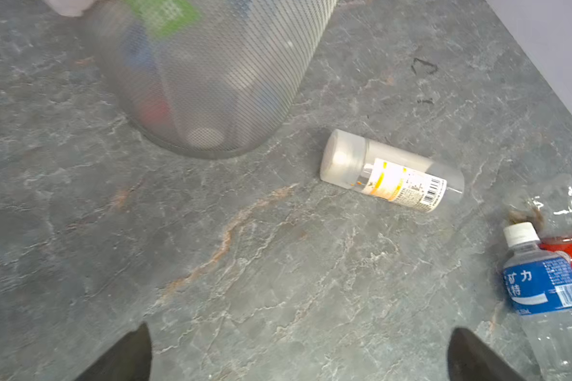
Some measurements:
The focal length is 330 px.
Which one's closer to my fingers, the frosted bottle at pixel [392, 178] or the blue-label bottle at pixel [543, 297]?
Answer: The frosted bottle
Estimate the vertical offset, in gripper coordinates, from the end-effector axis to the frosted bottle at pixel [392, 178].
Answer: Down: 78 mm
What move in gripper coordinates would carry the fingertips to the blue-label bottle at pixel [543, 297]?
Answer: Right: 262 mm, down: 175 mm, forward: 177 mm
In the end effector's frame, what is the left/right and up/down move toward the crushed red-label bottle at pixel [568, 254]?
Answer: Right: 320 mm, down: 162 mm
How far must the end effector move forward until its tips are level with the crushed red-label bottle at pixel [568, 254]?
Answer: Approx. 224 mm
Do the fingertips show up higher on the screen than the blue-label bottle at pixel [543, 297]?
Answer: No
